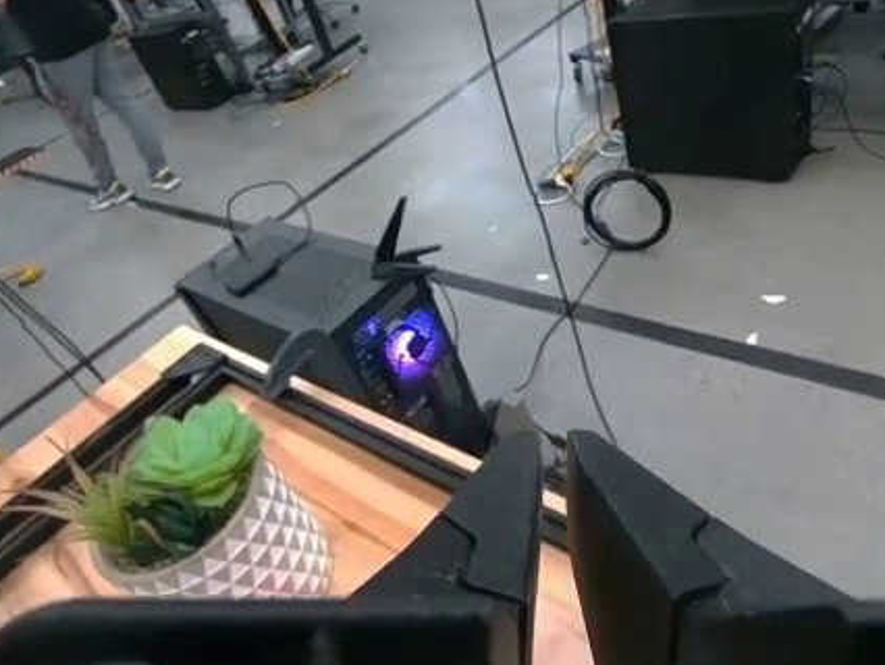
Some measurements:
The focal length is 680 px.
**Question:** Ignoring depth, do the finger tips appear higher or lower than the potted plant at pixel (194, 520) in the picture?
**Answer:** higher

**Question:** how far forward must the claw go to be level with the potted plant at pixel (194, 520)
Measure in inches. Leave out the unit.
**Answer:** 10.9

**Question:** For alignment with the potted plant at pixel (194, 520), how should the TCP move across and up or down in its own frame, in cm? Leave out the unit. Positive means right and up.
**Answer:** [-20.7, -20.9]

